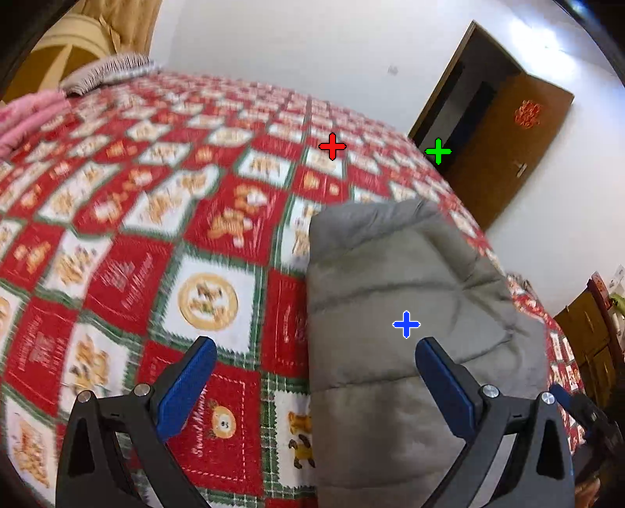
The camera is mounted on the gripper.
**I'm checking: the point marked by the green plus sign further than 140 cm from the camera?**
yes

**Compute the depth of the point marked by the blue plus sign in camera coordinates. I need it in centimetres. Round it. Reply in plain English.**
15 cm, roughly.

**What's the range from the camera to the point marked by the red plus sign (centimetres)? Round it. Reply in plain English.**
51 cm from the camera.

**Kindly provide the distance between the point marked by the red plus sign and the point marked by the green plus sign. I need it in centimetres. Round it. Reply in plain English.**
389 cm

